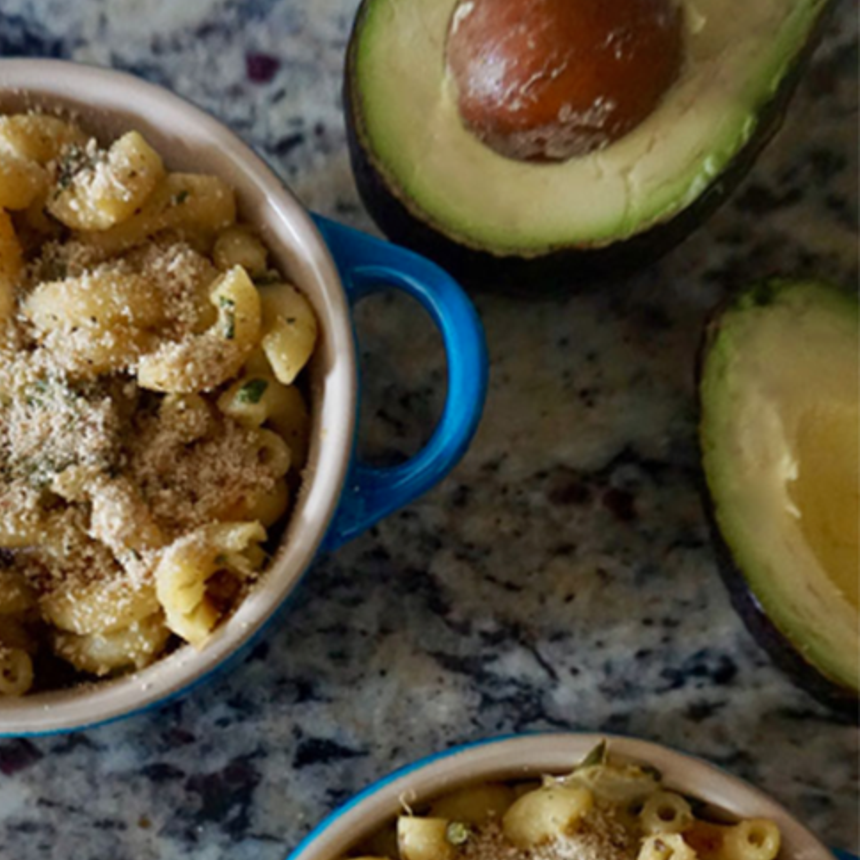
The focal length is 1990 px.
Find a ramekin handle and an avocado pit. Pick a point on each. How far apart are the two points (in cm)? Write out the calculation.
Ramekin handle: at (462, 374), depth ≈ 31.8 cm
Avocado pit: at (564, 47), depth ≈ 30.8 cm
Offset across the image ≈ 5.1 cm
Depth offset = 31.8 − 30.8 = 1.0 cm
Straight-line distance = √(offset across the image² + depth offset²) = √(5.1² + 1.0²) = 5.2 cm
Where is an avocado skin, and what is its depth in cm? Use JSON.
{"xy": [574, 256], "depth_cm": 31.5}
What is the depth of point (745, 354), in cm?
31.7
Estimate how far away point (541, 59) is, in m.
0.31
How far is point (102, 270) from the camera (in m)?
0.32
